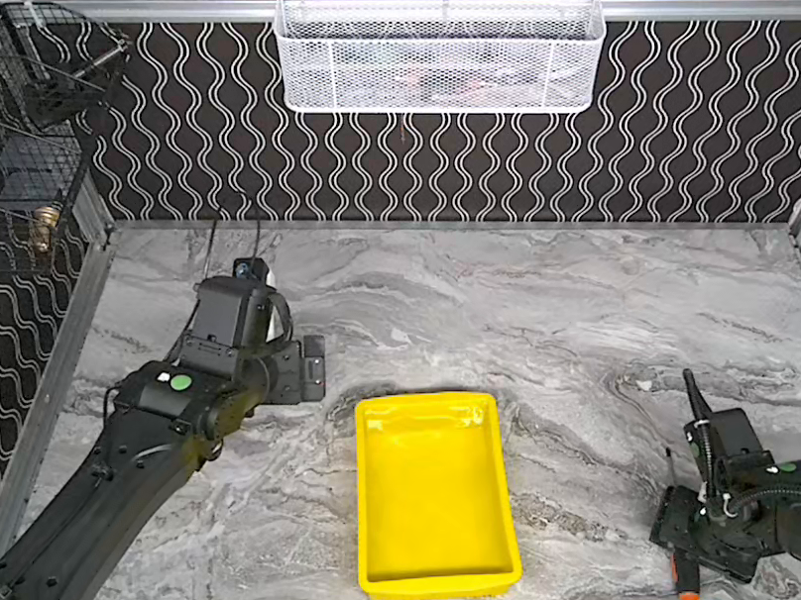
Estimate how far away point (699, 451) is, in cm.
74.9
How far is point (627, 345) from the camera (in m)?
1.085
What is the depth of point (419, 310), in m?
1.120
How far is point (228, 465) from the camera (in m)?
0.961
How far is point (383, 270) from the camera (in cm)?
116.9
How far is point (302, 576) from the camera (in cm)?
87.3
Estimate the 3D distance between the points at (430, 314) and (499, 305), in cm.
10.7
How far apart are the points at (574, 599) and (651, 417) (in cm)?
27.8
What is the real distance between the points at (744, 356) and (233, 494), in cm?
74.2
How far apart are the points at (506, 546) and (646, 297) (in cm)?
49.5
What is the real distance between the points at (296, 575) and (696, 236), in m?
0.823
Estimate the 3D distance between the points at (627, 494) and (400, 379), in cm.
33.7
